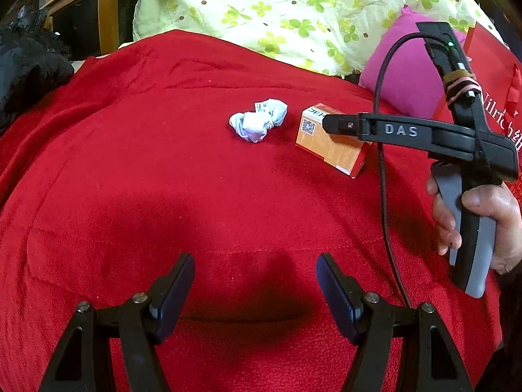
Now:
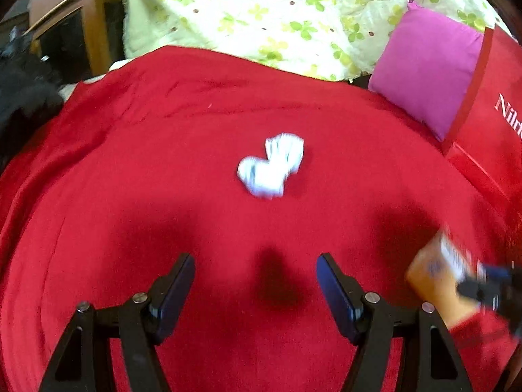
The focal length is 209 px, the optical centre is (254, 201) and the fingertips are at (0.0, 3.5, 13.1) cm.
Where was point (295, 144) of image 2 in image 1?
[280, 105]
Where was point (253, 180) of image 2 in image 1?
[240, 125]
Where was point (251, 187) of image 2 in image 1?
[239, 132]
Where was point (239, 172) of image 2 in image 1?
[230, 121]
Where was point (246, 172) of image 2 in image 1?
[236, 120]
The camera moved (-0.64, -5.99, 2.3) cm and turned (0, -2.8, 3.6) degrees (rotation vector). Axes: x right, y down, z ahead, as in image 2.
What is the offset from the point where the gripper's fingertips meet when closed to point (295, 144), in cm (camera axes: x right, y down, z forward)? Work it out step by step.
In image 1: (280, 105)
Lens distortion: too large to triangulate
Estimated depth ≈ 21.6 cm
Right of the camera ≈ 4.4 cm
Down from the camera ≈ -6.1 cm
From the fingertips = (right, down, depth) - fingertips = (4.4, -6.1, 21.6) - (0.0, 3.5, 13.1) = (4.4, -9.6, 8.5) cm
Between the fingers? no
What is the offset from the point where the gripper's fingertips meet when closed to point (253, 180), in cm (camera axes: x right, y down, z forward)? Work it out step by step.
In image 1: (240, 125)
Lens distortion: small
With the camera's turn undone = (240, 125) rotated by (0, 2.8, -3.6) degrees = (245, 126)
Disparity in y = 126 - 180 = -54 px
Pixels from centre = 126 - 201 = -75 px
Depth = (focal length × move down - pixels from centre × move ahead) / disparity = (209 × (-5.99) - (-75) × 2.3) / (-54) = (-1251.91 - (-172.5)) / (-54) = -1079.41 / (-54) = 20.0 cm
Right of the camera = (x - centre x) × depth / focal length = (253 - 254) × 20.0 / 209 = -0.1 cm
Down from the camera = (y - centre y) × depth / focal length = (180 - 201) × 20.0 / 209 = -2.0 cm
From the fingertips = (right, down, depth) - fingertips = (-0.1, -2.0, 20.0) - (0.0, 3.5, 13.1) = (-0.1, -5.5, 6.9) cm
Between the fingers? no
